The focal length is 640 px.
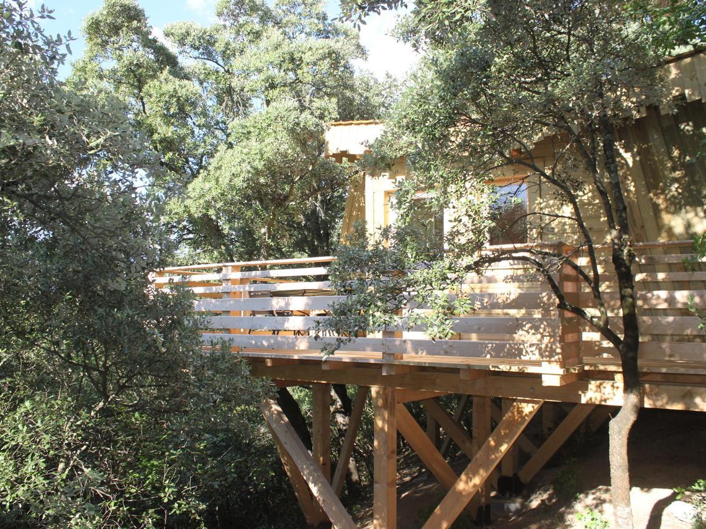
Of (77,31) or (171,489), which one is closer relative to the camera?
(171,489)

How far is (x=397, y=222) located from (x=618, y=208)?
6.01 feet

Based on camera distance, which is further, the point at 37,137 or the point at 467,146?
the point at 467,146

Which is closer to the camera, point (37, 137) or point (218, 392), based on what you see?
point (37, 137)

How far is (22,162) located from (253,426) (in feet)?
14.0

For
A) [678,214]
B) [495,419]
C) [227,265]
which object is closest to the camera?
[678,214]

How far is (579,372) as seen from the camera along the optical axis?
5663mm

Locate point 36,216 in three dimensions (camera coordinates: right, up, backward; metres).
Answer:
(-2.15, 0.32, -4.38)

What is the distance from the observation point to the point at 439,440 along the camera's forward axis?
14.0 meters

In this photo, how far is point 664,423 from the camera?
9.19 m

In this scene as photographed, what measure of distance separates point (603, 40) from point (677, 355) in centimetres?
270

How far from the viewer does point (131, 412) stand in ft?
20.8

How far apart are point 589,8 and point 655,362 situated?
3.11m

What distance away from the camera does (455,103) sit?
5.29m

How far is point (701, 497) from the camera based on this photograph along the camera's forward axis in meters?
6.67

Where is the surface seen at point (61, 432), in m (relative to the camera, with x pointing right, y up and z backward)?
(-2.66, -1.54, -5.89)

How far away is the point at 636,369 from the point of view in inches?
203

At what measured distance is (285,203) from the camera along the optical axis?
13023mm

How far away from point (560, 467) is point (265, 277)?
199 inches

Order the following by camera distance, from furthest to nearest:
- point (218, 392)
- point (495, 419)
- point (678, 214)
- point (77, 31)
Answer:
point (77, 31), point (495, 419), point (678, 214), point (218, 392)

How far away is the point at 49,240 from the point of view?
4.92 m

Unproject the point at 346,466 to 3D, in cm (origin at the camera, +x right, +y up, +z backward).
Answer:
(-9, -303, -963)

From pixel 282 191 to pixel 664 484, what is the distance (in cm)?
839
